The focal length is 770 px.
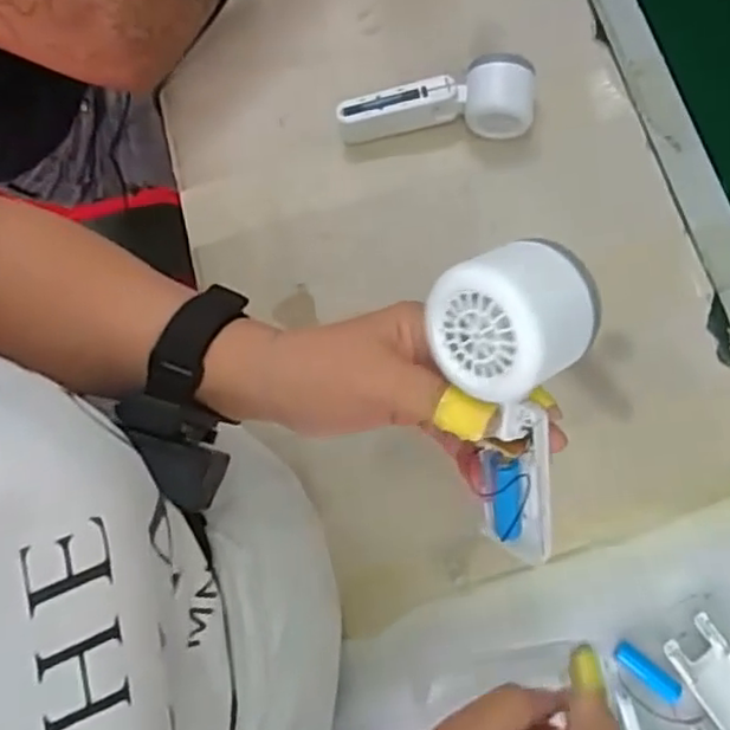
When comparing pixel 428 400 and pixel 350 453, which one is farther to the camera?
pixel 350 453

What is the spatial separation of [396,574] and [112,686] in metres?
0.36

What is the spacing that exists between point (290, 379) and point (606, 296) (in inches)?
13.66

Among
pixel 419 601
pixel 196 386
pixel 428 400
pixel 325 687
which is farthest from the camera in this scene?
pixel 419 601

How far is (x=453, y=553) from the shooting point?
0.59 metres

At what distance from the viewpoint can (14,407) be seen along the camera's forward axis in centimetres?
26.6

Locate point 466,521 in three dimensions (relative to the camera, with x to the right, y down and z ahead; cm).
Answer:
(7.8, 11.5, 58.9)

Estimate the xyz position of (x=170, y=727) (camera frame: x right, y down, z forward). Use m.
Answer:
(-0.061, 0.116, 0.277)

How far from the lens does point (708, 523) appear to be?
0.56 m

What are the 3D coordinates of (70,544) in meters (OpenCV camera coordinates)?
(-0.088, 0.053, 0.253)

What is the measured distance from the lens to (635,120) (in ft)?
2.04

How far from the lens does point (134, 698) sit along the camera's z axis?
260 mm

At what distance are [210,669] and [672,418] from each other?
380 millimetres

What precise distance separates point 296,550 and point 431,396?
172 mm

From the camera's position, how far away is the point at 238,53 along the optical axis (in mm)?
682

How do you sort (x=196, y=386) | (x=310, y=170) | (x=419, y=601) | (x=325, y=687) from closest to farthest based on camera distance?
1. (x=196, y=386)
2. (x=325, y=687)
3. (x=419, y=601)
4. (x=310, y=170)

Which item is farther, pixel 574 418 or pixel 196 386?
pixel 574 418

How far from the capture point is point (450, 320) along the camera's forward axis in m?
0.31

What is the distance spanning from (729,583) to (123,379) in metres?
0.44

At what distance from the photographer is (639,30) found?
64.6 centimetres

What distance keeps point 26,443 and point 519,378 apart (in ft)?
0.57

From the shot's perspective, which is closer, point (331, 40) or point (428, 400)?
point (428, 400)

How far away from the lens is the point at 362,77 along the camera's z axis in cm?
66.7
